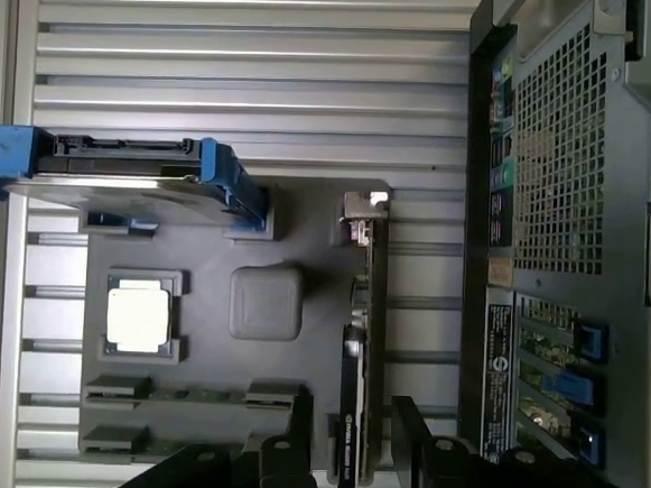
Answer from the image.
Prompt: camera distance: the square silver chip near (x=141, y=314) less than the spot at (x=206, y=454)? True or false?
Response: False

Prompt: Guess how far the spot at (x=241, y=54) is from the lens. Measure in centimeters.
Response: 32.6 centimeters

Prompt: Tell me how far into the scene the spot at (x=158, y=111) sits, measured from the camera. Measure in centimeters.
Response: 32.6 centimeters

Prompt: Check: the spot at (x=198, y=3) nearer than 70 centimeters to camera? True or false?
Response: True

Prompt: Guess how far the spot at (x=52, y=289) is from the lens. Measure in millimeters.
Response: 323 millimeters

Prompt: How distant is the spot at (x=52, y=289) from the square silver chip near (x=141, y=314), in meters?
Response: 0.084 meters

